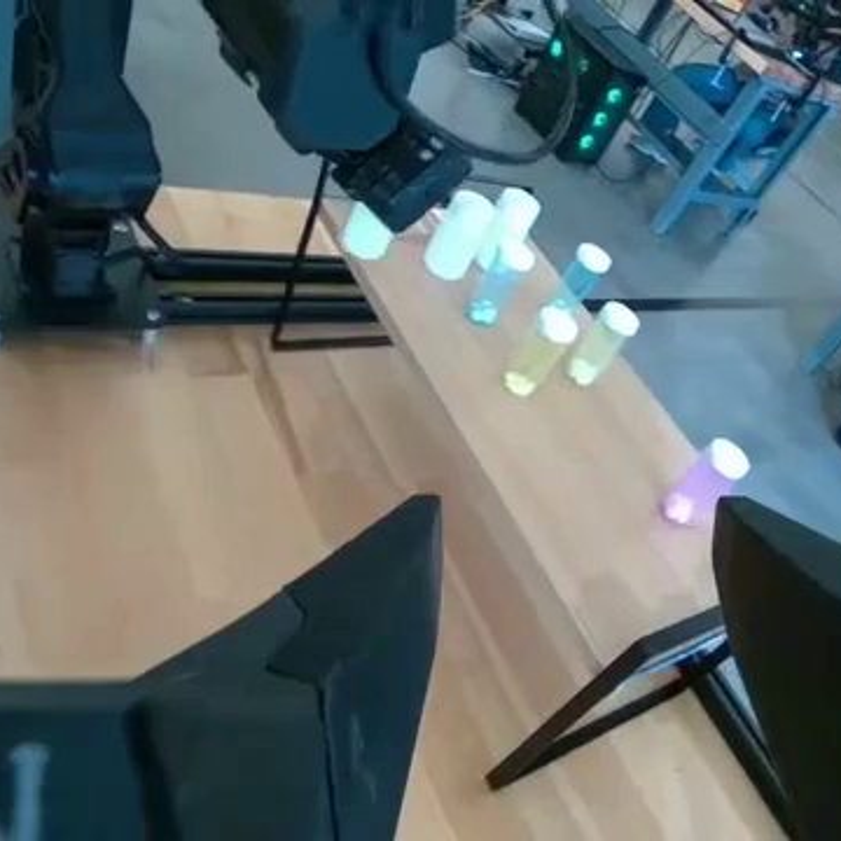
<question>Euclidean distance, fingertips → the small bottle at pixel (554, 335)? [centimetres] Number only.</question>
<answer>37.2</answer>
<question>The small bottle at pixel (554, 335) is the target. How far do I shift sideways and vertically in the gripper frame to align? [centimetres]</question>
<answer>right by 2.6 and down by 6.5</answer>
